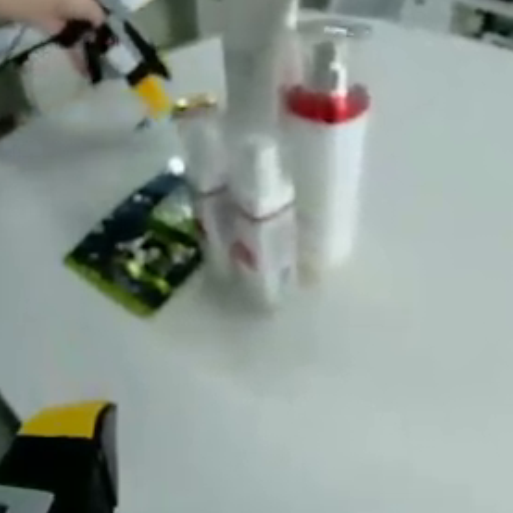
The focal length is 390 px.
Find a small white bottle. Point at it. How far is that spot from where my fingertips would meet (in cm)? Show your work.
Where the fingertips would meet: at (350, 393), depth ≈ 12.8 cm
Small white bottle: at (260, 187), depth ≈ 18.9 cm
Forward = object depth − fingertip depth = 18.9 − 12.8 = 6.1 cm
Right of the fingertips ≈ -3.9 cm
Down from the fingertips ≈ -7.7 cm
Distance = √(forward² + right² + down²) = √(6.1² + (-3.9)² + (-7.7)²) = 10.6 cm
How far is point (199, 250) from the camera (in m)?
0.284
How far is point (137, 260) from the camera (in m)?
0.276
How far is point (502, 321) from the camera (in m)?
0.245
